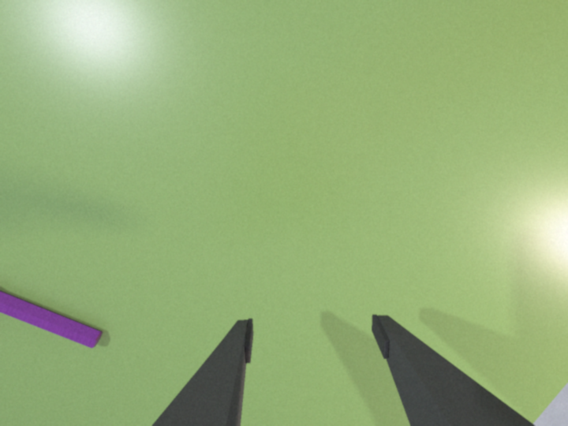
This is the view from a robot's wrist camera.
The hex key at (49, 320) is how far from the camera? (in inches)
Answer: 7.1 in
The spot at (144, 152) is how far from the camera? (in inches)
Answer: 6.7 in
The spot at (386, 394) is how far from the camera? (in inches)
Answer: 8.1 in
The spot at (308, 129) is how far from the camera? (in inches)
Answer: 6.7 in
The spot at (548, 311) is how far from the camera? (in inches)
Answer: 7.8 in
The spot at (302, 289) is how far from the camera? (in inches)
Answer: 7.5 in
